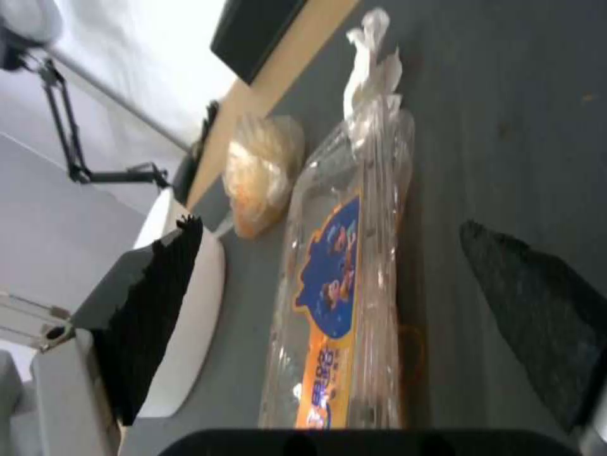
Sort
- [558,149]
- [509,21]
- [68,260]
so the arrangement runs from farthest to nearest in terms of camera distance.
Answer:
[68,260] → [509,21] → [558,149]

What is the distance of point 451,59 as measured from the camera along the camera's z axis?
0.215 meters

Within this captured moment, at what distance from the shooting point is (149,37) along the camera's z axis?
775 mm

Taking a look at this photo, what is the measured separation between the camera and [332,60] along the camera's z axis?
0.357 m

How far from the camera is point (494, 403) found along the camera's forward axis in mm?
133

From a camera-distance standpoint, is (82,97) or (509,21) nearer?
(509,21)

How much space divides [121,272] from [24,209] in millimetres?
1256

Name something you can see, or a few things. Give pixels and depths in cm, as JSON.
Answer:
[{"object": "tray", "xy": [341, 297], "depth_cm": 17.6}]

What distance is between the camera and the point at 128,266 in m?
0.090

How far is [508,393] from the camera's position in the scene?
130mm

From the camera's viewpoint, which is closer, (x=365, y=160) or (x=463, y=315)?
(x=463, y=315)

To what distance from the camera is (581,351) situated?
0.070 m

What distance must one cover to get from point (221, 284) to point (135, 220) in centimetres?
104.1

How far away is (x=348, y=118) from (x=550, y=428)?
0.187 meters

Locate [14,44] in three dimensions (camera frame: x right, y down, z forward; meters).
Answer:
(-0.556, -0.265, 0.588)

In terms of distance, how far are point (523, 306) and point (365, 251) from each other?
0.092 metres

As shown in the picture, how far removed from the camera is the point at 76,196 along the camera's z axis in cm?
112.4

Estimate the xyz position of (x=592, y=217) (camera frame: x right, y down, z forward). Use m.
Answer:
(0.120, -0.003, 0.127)
